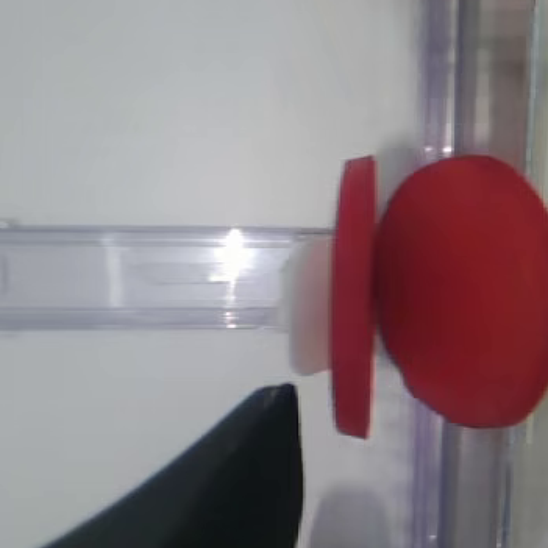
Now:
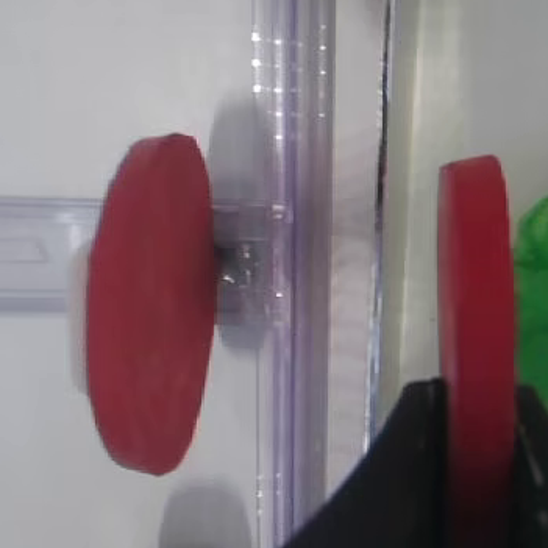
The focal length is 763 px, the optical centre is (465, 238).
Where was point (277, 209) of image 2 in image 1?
hidden
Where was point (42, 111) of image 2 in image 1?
[236, 152]
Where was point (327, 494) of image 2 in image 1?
[462, 496]
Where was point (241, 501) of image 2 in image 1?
[385, 504]
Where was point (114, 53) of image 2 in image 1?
[297, 103]
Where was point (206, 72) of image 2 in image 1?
[370, 117]
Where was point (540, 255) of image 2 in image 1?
out of view
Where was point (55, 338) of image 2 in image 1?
[234, 349]
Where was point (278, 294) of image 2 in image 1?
hidden
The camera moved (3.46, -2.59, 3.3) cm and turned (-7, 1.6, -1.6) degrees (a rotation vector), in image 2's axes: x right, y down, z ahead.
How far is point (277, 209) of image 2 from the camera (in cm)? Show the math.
Match in image 1: hidden, so can't triangulate
Estimated depth: about 22.5 cm
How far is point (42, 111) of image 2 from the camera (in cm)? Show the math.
Match in image 1: (236, 152)
Lens distortion: small
With the camera's turn undone = (236, 152) rotated by (7, -1.6, 1.6) degrees = (211, 48)
Parallax in x = 211 - 42 = 169 px
Pixels from centre = 211 - 465 = -254 px
Depth = (focal length * move right - pixels from centre * move ahead) / parallax = (763 * 3.46 - (-254) * 3.3) / 169 = (2639.98 - (-838.2)) / 169 = 3478.18 / 169 = 20.6 cm
